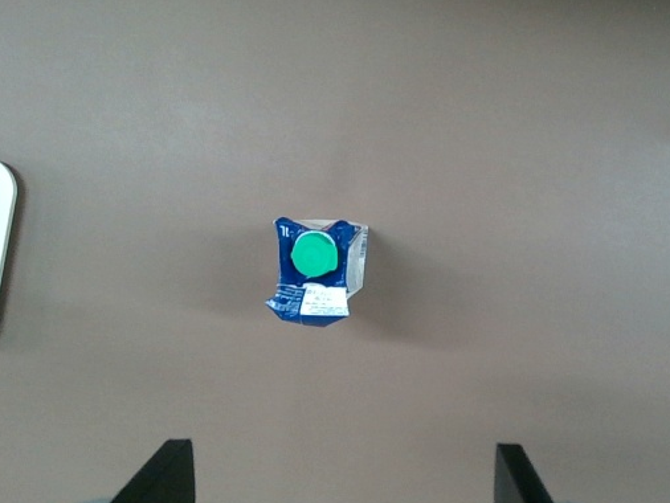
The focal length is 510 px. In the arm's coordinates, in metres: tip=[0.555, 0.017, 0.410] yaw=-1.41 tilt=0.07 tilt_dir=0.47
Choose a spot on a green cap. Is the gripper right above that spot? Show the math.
Green cap: pixel (314, 253)
Where the gripper would land: (378, 303)
Gap right in the image ≈ -0.042 m
Gap up in the image ≈ 0.060 m
Image right, in the arm's axes = (cos(yaw), sin(yaw)) = (cos(-1.41), sin(-1.41)) = (0.160, -0.987)
Image up, in the arm's axes = (-sin(yaw), cos(yaw)) = (0.987, 0.160)
Move = gap right × image right + gap up × image up = -0.042 × (0.160, -0.987) + 0.060 × (0.987, 0.160) = (0.052, 0.051) m
Goal = tip + move = (0.555, 0.017) + (0.052, 0.051) = (0.607, 0.068) m
Length of the move = √(0.052² + 0.051²) = 0.073 m
Lined up (within 0.02 m)? 0.073 ≥ 0.02, so no
